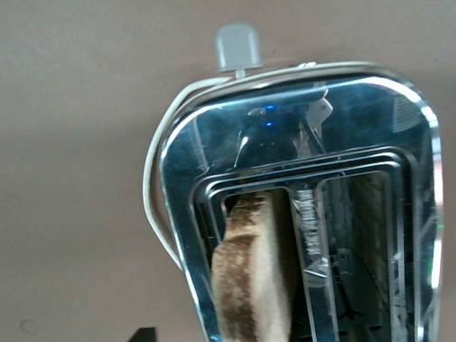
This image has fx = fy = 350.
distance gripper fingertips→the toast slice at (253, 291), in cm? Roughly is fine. About 2 cm.
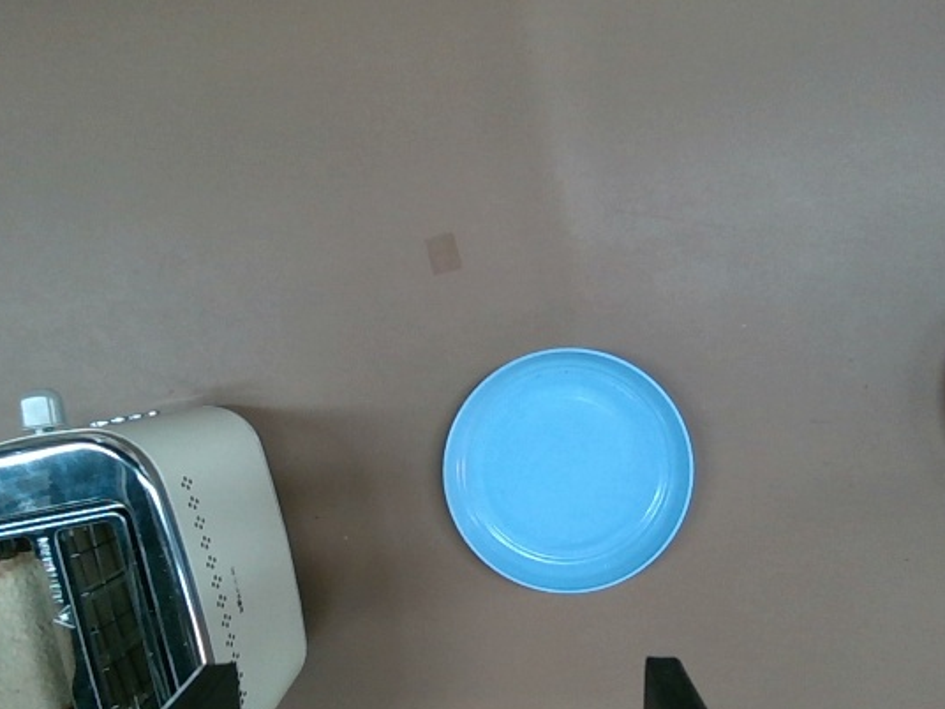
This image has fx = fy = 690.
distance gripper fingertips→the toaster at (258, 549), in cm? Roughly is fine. About 38 cm.
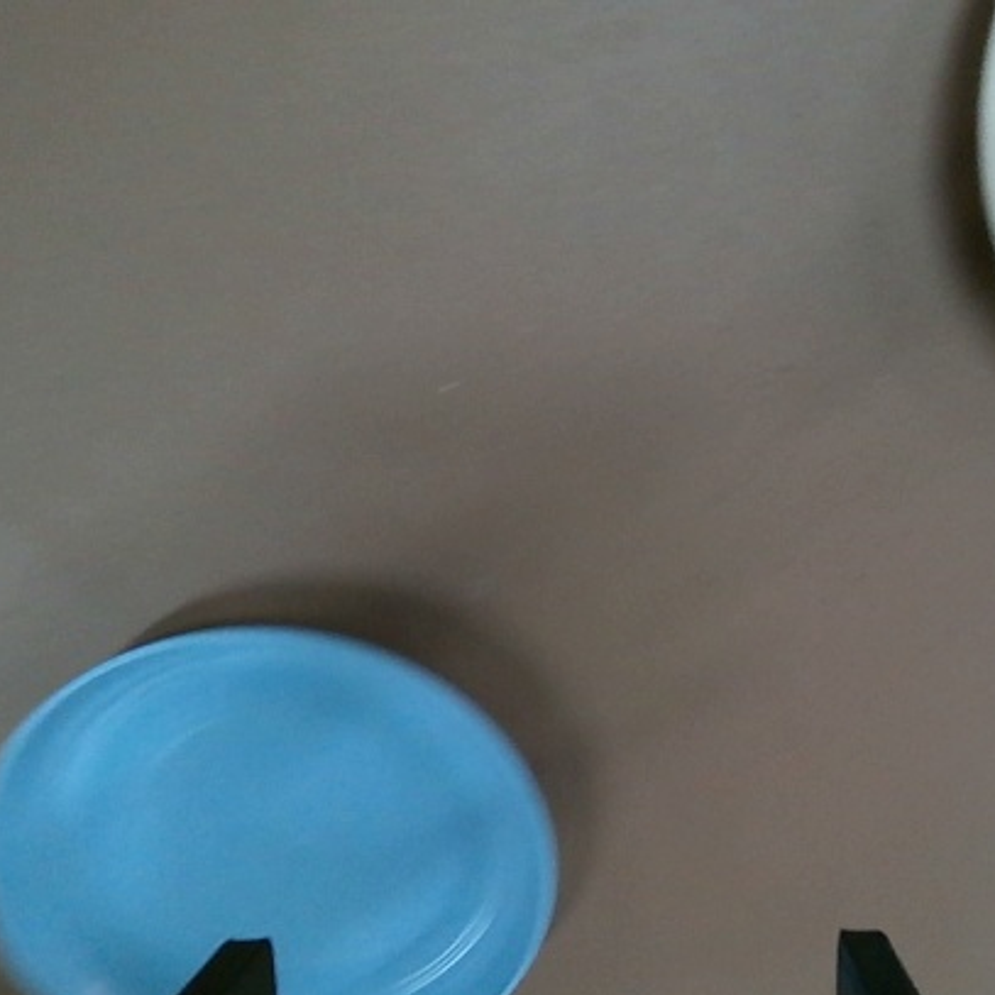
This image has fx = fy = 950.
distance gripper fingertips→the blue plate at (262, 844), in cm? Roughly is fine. About 23 cm.
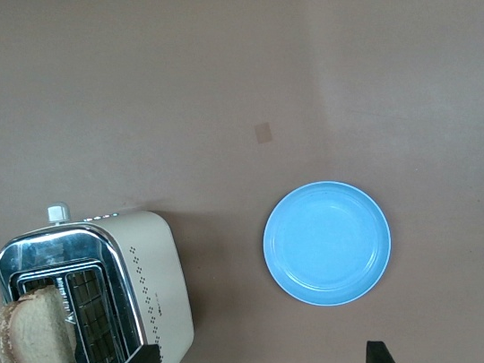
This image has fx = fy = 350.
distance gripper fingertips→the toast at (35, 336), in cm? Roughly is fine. About 36 cm.
